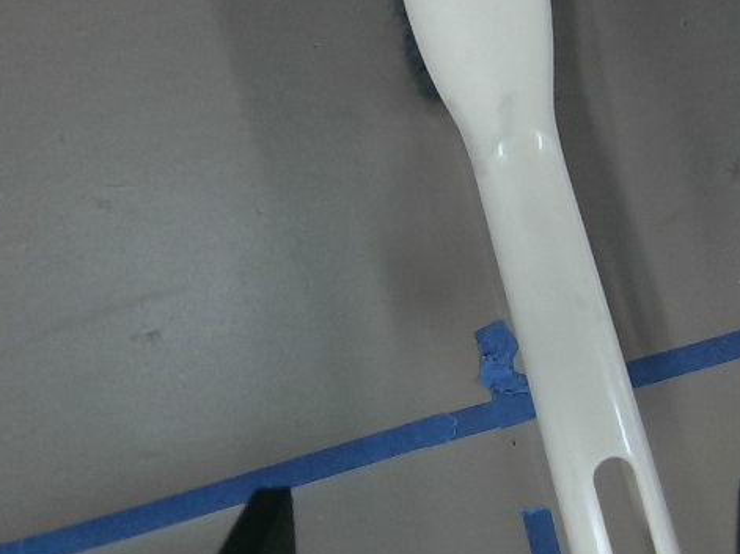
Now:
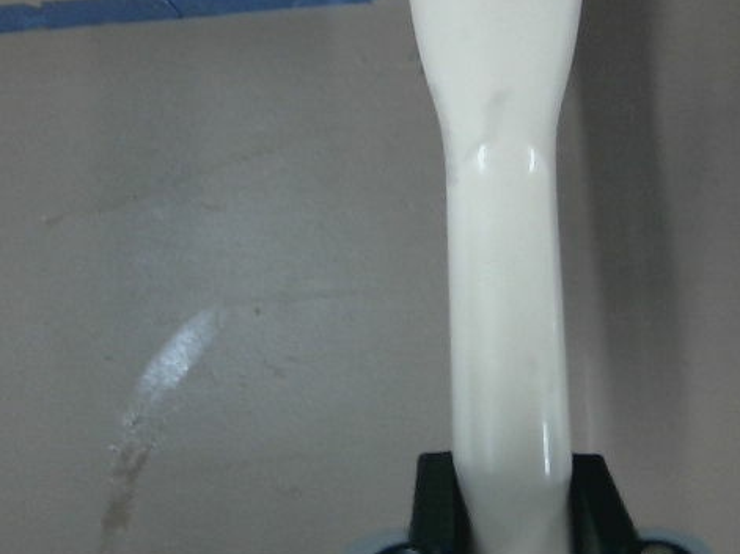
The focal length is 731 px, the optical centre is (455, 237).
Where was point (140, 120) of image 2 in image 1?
out of view
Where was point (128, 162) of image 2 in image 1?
out of view
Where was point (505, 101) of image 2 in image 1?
moved
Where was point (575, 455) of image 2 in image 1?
on the gripper
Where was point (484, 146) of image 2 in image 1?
moved
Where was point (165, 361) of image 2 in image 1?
out of view
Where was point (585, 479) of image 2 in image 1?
on the gripper
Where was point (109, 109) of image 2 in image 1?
out of view
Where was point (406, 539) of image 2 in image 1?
on the gripper
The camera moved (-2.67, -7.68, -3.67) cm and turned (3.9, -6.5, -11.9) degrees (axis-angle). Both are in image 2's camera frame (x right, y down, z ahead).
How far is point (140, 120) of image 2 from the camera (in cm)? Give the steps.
Same point in image 1: out of view, so can't triangulate
Estimated depth ≈ 27.6 cm
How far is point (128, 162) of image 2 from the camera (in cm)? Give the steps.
Same point in image 1: out of view, so can't triangulate
Estimated depth ≈ 27.8 cm
